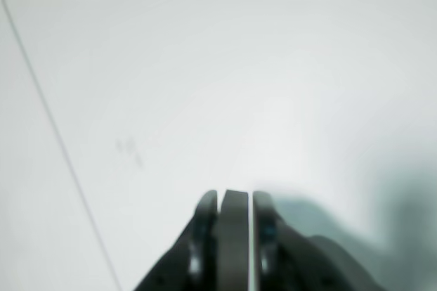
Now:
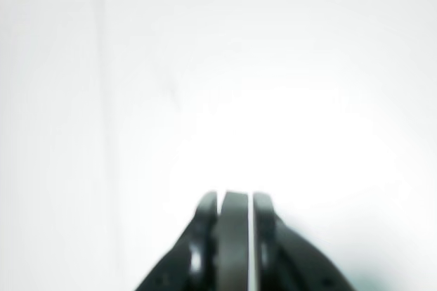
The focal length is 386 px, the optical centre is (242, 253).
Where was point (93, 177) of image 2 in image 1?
[94, 271]
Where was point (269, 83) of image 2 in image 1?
[236, 124]
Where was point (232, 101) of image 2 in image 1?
[204, 155]
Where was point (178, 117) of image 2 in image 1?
[155, 187]
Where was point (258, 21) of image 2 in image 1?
[205, 62]
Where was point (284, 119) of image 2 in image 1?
[262, 159]
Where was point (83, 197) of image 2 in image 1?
out of view
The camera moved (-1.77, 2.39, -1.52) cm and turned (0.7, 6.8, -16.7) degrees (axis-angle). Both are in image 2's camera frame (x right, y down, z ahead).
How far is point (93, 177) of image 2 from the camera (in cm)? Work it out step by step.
Same point in image 1: (94, 271)
Lens distortion: small
Without the rotation = (94, 271) rotated by (-0.7, -6.8, 16.7) degrees = (40, 224)
Shift in x = 40 − 93 = -53 px
Pixels from centre = 40 − 242 = -202 px
Depth = (focal length × move right − pixels from centre × move ahead) / shift = (386 × (-1.77) − (-202) × (-1.52)) / (-53) = (-683.22 − 307.04) / (-53) = -990.26 / (-53) = 18.7 cm
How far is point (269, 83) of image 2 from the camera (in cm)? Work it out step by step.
Same point in image 1: (236, 124)
Lens distortion: small
Without the rotation = (236, 124) rotated by (-0.7, -6.8, 16.7) degrees = (227, 126)
Shift in y = 126 − 83 = 43 px
Pixels from centre = 126 − 253 = -127 px
Depth = (focal length × move down − pixels from centre × move ahead) / shift = (386 × 2.39 − (-127) × (-1.52)) / 43 = (922.54 − 193.04) / 43 = 729.5 / 43 = 17.0 cm
